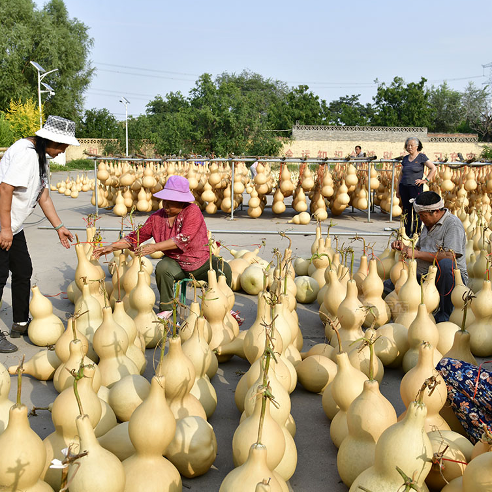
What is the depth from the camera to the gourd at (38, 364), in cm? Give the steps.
Edge pixels: (10, 373), (54, 350)
Physical size parallel to the image plane ≈ 33.2 cm
Apparent size = √((54 − 10)² + (373 − 350)²) = 50 px
Focal length ≈ 540 px
Depth = focal length × physical size / apparent size = 540 × 33.2 / 50 = 358.6 cm
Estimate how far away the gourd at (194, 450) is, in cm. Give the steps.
Edge pixels: (190, 415), (190, 478)
Physical size parallel to the image plane ≈ 28.7 cm
Apparent size = 478 − 415 = 63 px
Depth = focal length × physical size / apparent size = 540 × 28.7 / 63 = 246.0 cm
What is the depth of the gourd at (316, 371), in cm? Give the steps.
Edge pixels: (304, 387), (332, 359)
Physical size parallel to the image plane ≈ 24.6 cm
Apparent size = √((332 − 304)² + (387 − 359)²) = 40 px
Depth = focal length × physical size / apparent size = 540 × 24.6 / 40 = 332.1 cm
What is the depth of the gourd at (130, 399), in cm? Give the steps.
Edge pixels: (145, 378), (116, 417)
Physical size parallel to the image plane ≈ 25.1 cm
Apparent size = √((145 − 116)² + (417 − 378)²) = 49 px
Depth = focal length × physical size / apparent size = 540 × 25.1 / 49 = 276.6 cm
